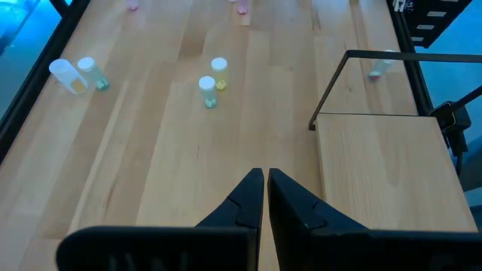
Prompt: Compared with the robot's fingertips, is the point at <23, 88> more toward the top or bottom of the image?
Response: Top.

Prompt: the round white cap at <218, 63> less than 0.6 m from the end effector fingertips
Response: Yes.

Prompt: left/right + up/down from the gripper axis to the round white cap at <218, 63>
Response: Left: 0.053 m / up: 0.032 m.

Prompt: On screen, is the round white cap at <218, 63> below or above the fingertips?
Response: Above.

